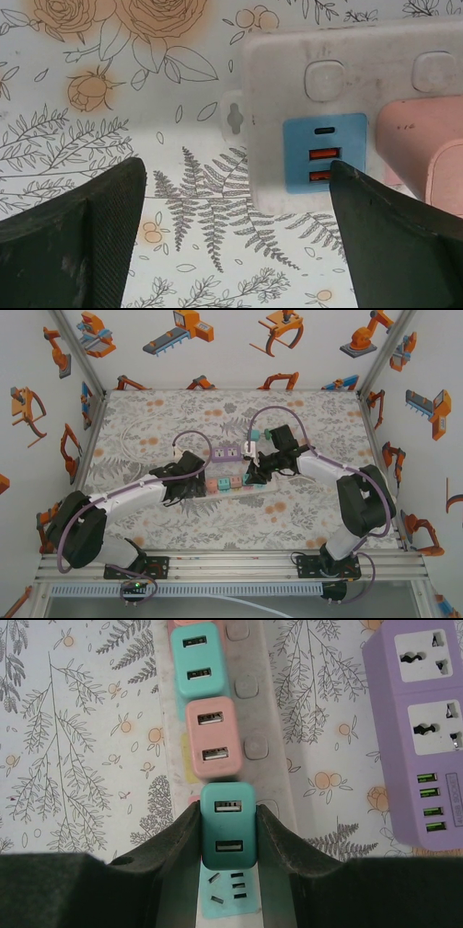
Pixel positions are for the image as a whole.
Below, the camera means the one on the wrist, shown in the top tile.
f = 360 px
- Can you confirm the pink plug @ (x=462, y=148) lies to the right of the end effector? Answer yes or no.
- Yes.
